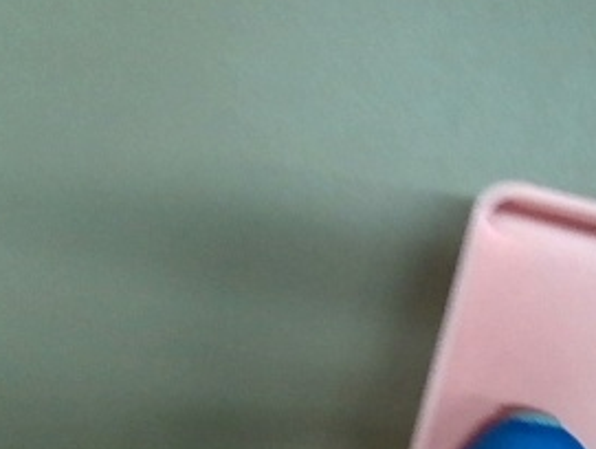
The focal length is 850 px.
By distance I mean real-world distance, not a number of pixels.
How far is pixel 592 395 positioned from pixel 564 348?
0.028 meters

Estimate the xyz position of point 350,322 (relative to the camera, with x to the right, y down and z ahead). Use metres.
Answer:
(0.027, 0.049, 0.421)

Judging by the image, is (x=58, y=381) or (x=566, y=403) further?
(x=58, y=381)

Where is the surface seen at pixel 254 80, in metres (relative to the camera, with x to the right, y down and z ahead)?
(-0.020, -0.067, 0.419)

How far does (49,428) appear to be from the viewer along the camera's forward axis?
1.470 ft

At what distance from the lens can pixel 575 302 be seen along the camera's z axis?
403mm

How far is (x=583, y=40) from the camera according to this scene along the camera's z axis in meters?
0.397

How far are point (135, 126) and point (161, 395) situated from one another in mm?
135

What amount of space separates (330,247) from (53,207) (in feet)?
0.458

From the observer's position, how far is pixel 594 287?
401 millimetres

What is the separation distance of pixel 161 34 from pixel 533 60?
176 mm

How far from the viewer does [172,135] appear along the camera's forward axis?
0.427 m

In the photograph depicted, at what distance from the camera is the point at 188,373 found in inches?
17.13

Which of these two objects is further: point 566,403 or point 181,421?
point 181,421

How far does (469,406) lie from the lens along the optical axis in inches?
16.33

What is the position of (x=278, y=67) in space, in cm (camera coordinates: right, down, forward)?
(-0.8, -7.3, 41.7)

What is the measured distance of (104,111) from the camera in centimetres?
43.0

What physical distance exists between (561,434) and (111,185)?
250mm

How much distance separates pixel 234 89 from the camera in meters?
0.421

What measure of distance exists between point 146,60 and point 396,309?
170 mm

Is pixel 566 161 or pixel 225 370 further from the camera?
pixel 225 370
